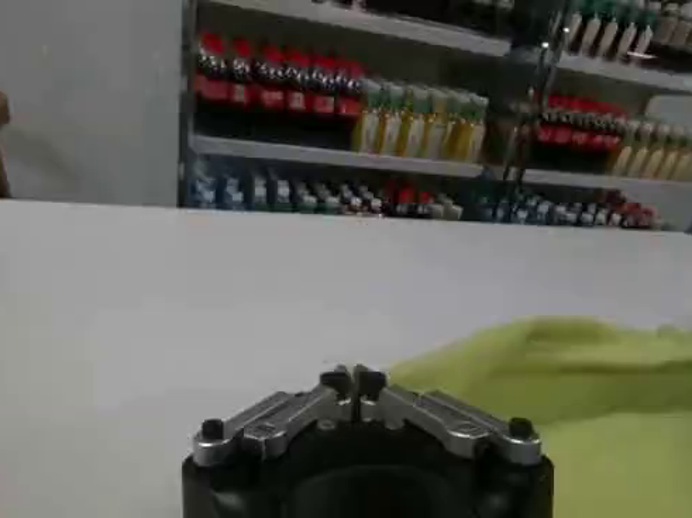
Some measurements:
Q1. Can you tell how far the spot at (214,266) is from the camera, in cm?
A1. 42.3 centimetres

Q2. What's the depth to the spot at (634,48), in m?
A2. 1.554 metres

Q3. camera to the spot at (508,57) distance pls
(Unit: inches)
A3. 55.3 inches

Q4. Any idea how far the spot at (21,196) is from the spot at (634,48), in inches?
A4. 85.0 inches

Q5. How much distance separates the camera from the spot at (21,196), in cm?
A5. 161.8 centimetres

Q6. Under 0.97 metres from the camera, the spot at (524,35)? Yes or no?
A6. no

